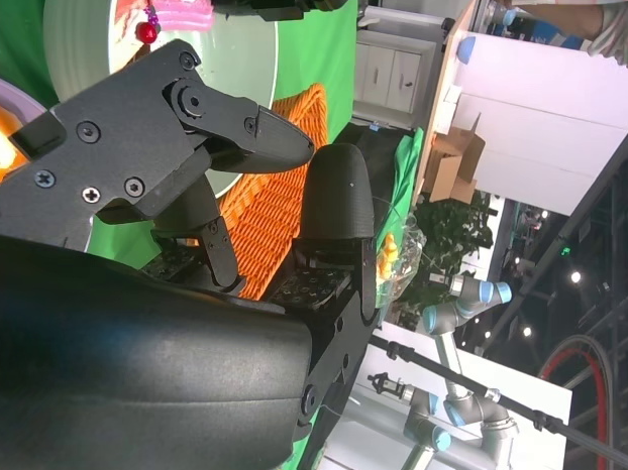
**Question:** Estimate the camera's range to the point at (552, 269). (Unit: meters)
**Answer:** 5.010 meters.

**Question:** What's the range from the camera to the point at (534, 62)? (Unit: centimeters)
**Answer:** 201.9 centimeters.

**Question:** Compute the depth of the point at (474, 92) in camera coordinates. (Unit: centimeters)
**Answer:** 224.8 centimeters.

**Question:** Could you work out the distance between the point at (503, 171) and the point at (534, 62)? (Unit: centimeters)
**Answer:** 76.5 centimeters.

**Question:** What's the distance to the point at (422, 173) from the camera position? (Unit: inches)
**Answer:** 91.2 inches.

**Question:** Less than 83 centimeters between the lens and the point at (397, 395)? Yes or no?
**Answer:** No.

